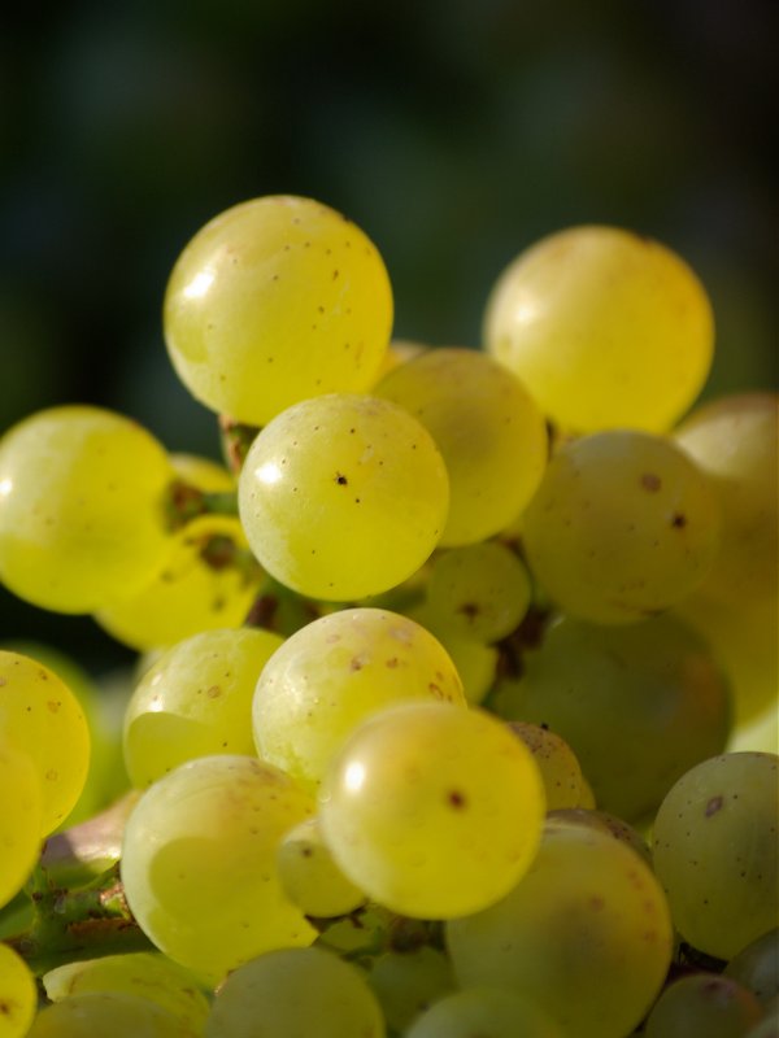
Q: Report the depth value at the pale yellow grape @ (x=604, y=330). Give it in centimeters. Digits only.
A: 14.7
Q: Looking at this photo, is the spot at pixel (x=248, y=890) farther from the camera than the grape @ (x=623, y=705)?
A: no
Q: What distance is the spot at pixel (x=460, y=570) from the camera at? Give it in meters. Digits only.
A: 0.134
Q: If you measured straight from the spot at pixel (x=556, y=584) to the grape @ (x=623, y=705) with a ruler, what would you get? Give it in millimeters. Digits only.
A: 9
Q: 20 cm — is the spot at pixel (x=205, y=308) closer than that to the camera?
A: yes
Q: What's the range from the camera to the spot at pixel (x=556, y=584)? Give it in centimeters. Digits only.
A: 13.5
